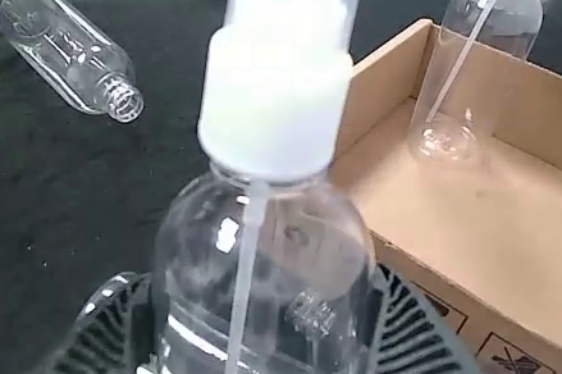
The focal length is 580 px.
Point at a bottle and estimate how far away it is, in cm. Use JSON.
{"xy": [80, 60], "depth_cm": 30.5}
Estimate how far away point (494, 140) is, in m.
0.319
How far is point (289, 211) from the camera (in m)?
0.099
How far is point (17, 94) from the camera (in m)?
0.315
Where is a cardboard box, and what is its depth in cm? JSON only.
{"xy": [545, 255], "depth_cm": 26.7}
